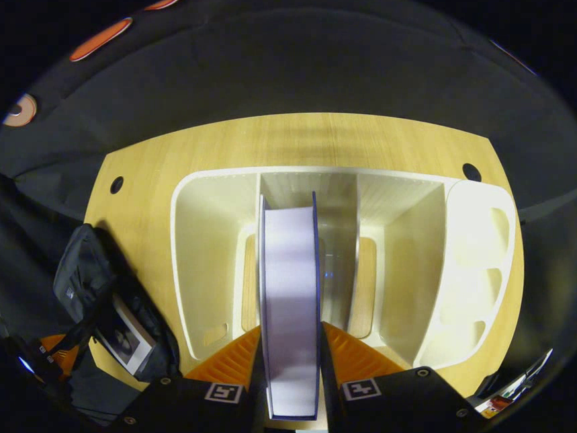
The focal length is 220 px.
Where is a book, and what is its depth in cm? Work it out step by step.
Pixel: (289, 306)
Edge pixels: (260, 307), (319, 306)
Size in the image = √((319 - 260)² + (307 - 306)²) = 59 px
True size ≈ 4.0 cm
Distance from the camera = focal length × true size / size in the image = 220 × 4.0 / 59 = 14.9 cm
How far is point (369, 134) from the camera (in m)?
0.336
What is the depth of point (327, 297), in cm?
30.9
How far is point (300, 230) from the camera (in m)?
0.148
